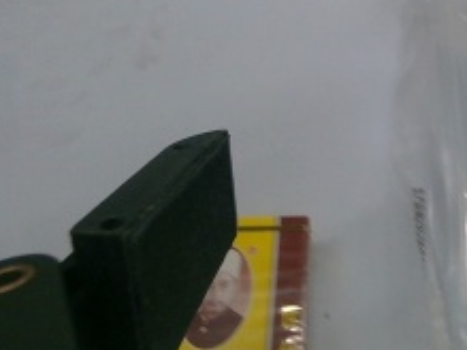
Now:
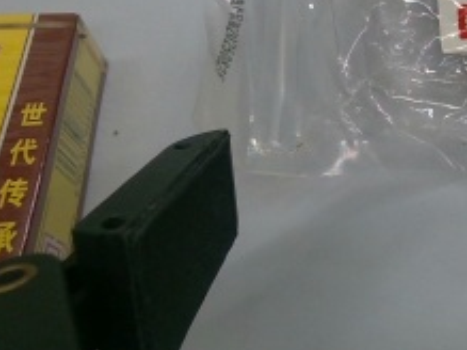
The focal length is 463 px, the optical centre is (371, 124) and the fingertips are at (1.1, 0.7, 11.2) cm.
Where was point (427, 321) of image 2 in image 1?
out of view
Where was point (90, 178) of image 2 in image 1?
out of view
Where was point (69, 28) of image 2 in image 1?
[303, 229]
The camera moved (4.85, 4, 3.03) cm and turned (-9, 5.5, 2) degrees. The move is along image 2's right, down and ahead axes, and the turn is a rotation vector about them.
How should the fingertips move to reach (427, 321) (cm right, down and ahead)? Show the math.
Same point in image 1: out of view, so can't triangulate
Depth by eye ≈ 12.5 cm
Right of the camera = (x - centre x) * depth / focal length = (427 - 371) * 12.5 / 463 = 1.5 cm
Down from the camera = (y - centre y) * depth / focal length = (321 - 124) * 12.5 / 463 = 5.3 cm
From the fingertips = (right, down, depth) - fingertips = (1.5, 5.3, 12.5) - (1.1, 0.7, 11.2) = (0.4, 4.6, 1.3) cm
Is that point where the fingertips would close? no
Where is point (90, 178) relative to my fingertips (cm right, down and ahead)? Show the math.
Same point in image 1: out of view, so can't triangulate
Depth by eye ≈ 13.4 cm
Right of the camera = (x - centre x) * depth / focal length = (90 - 371) * 13.4 / 463 = -8.1 cm
Down from the camera = (y - centre y) * depth / focal length = (178 - 124) * 13.4 / 463 = 1.6 cm
From the fingertips = (right, down, depth) - fingertips = (-8.1, 1.6, 13.4) - (1.1, 0.7, 11.2) = (-9.2, 0.9, 2.2) cm
Is that point where the fingertips would close? no
